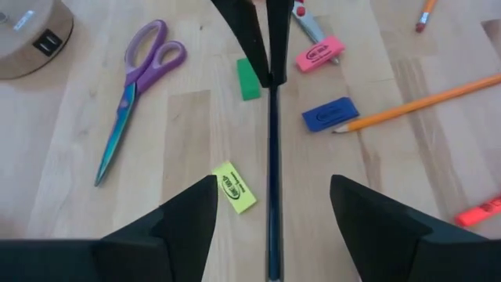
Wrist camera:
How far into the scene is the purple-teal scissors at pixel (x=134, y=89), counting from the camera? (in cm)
28.1 cm, roughly.
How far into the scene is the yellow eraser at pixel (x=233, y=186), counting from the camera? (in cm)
22.4 cm, roughly.
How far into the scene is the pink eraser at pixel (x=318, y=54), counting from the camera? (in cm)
25.8 cm, roughly.
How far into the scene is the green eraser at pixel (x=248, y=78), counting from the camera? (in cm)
26.7 cm, roughly.
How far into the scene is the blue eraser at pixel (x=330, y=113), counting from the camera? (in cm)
23.5 cm, roughly.
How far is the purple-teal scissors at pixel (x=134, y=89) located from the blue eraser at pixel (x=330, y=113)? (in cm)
It comes to 21.2 cm.
